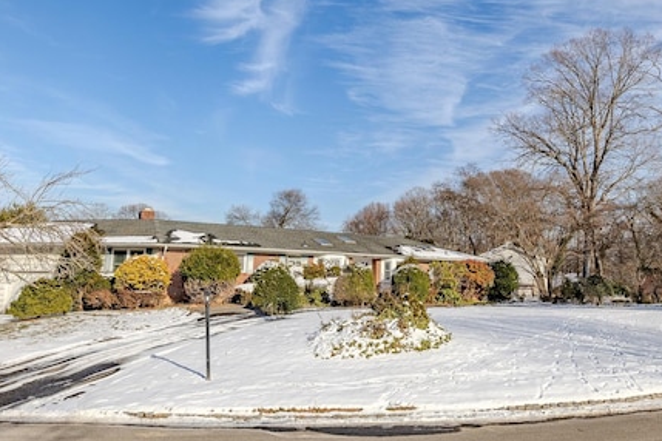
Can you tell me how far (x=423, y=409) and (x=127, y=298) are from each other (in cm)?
1667

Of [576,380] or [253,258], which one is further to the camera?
[253,258]

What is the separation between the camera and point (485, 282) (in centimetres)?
2709

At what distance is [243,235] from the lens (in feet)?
95.8

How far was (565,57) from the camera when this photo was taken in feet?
111

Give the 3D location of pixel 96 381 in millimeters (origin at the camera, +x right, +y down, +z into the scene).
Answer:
(-4363, 3021, 10675)

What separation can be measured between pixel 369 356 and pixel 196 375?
3.29 meters

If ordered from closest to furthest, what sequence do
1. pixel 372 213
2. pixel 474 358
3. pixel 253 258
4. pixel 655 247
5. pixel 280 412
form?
1. pixel 280 412
2. pixel 474 358
3. pixel 253 258
4. pixel 655 247
5. pixel 372 213

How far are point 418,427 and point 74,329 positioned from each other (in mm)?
13644

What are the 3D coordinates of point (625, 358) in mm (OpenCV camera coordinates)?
(5656, 2654, 9951)

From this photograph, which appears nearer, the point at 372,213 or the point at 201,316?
the point at 201,316

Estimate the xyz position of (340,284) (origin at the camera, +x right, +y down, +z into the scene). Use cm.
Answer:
(43, 261, 2217)

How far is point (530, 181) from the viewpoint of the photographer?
36708 mm

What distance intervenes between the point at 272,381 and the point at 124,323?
403 inches

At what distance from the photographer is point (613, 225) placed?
35.1 metres

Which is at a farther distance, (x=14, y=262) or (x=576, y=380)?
(x=14, y=262)

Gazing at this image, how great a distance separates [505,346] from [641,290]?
22686 mm

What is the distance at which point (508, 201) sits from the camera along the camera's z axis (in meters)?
34.5

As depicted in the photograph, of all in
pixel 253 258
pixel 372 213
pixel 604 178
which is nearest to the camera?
pixel 253 258

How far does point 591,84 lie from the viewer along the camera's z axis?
3363 centimetres

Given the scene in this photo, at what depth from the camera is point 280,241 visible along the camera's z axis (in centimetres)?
2959

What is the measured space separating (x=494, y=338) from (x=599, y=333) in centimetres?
334

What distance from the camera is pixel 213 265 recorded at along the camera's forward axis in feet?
71.8
